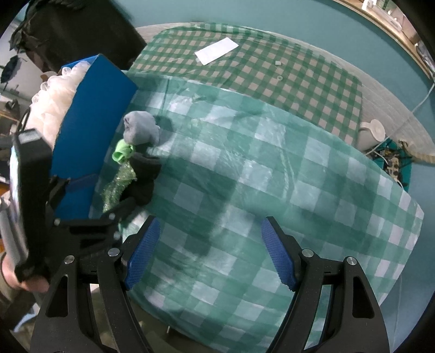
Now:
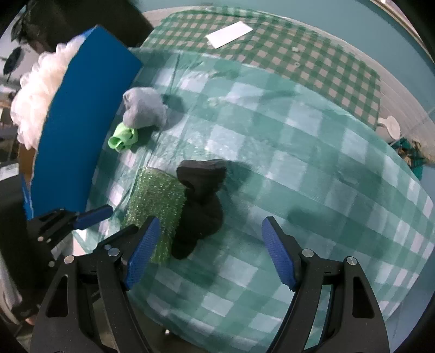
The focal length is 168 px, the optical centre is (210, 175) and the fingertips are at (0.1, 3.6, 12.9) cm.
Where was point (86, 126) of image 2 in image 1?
[90, 142]
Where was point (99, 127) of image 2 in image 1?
[101, 142]
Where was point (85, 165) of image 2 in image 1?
[89, 175]
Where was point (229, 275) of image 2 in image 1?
[212, 264]
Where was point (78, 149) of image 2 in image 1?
[84, 162]
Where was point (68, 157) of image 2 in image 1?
[75, 168]
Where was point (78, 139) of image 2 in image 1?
[84, 153]
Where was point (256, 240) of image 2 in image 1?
[234, 233]
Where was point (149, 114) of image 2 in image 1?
[145, 134]
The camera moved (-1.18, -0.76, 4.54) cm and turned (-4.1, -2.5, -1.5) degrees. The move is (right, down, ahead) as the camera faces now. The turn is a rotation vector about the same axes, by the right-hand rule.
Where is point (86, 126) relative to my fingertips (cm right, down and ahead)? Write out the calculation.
Match in image 1: (90, 142)
Lens distortion: too large to triangulate
Depth by eye ≈ 18.0 cm
Right of the camera ≈ -17.3 cm
Down from the camera ≈ -6.8 cm
From the fingertips = (right, down, depth) - fingertips = (-17.3, -6.8, 18.0) - (0.1, 3.6, 12.9) = (-17.4, -10.4, 5.1) cm
Between the fingers? no
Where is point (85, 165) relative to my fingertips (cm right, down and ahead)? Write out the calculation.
Match in image 1: (89, 175)
Lens distortion: large, but it mostly cancels out here
Corrected for the turn = (89, 175) rotated by (4.1, 2.5, 1.5) degrees = (100, 160)
Parallax in x = 100 - 85 = 15 px
Pixels from centre = 100 - 210 = -110 px
Depth = (focal length × move right - pixels from centre × move ahead) / parallax = (168 × (-1.18) - (-110) × 4.54) / 15 = (-198.24 - (-499.4)) / 15 = 301.16 / 15 = 20.1 cm
Right of the camera ≈ -18.8 cm
Down from the camera ≈ -1.6 cm
From the fingertips = (right, down, depth) - fingertips = (-18.8, -1.6, 20.1) - (0.1, 3.6, 12.9) = (-18.9, -5.2, 7.2) cm
Between the fingers? no
